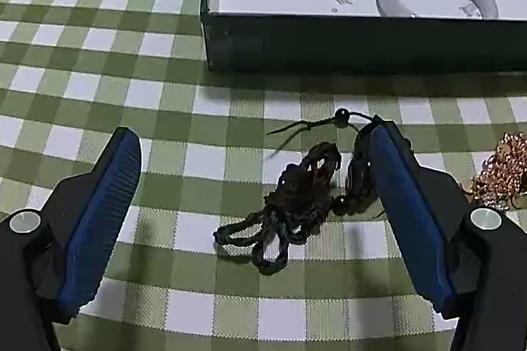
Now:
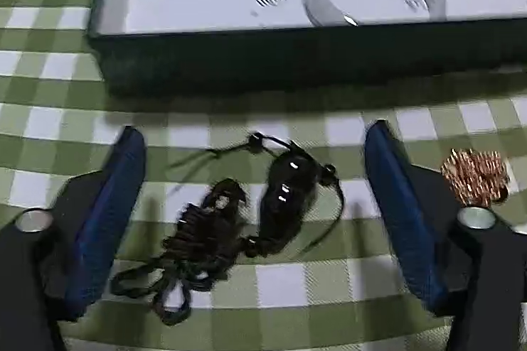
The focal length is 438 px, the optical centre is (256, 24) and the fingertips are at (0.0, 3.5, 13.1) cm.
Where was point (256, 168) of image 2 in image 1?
[342, 140]
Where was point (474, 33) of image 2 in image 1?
[521, 33]
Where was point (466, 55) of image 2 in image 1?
[514, 54]
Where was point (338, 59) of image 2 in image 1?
[408, 49]
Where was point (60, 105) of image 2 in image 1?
[159, 79]
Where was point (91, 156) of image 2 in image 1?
[191, 126]
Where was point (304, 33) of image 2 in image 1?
[384, 23]
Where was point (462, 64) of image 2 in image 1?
[510, 63]
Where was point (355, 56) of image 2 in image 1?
[422, 48]
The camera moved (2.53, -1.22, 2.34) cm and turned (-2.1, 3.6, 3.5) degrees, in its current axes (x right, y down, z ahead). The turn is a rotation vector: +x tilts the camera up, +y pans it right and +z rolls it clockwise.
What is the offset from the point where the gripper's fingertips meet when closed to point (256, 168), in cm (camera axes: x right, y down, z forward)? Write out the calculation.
In image 1: (342, 140)
Lens distortion: too large to triangulate
Depth ≈ 14.4 cm
Right of the camera ≈ 0.0 cm
Down from the camera ≈ 4.9 cm
From the fingertips = (right, down, depth) - fingertips = (0.0, 4.9, 14.4) - (0.0, 3.5, 13.1) = (0.0, 1.4, 1.3) cm
Would closing now pinch that exact spot? maybe
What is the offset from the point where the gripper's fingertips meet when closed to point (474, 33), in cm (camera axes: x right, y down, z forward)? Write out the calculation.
In image 1: (521, 33)
Lens distortion: large, but it has little effect on this depth
With the camera's turn undone = (521, 33) rotated by (2.1, -3.6, -3.5) degrees = (484, 2)
Parallax in y = 2 - 33 = -31 px
Pixels from centre = 2 - 24 = -22 px
Depth = (focal length × move down - pixels from centre × move ahead) / parallax = (438 × (-1.22) - (-22) × 2.34) / (-31) = (-534.36 - (-51.48)) / (-31) = -482.88 / (-31) = 15.6 cm
Right of the camera ≈ 8.5 cm
Down from the camera ≈ 0.3 cm
From the fingertips = (right, down, depth) - fingertips = (8.5, 0.3, 15.6) - (0.0, 3.5, 13.1) = (8.5, -3.2, 2.5) cm
Would closing now pinch that exact spot? no
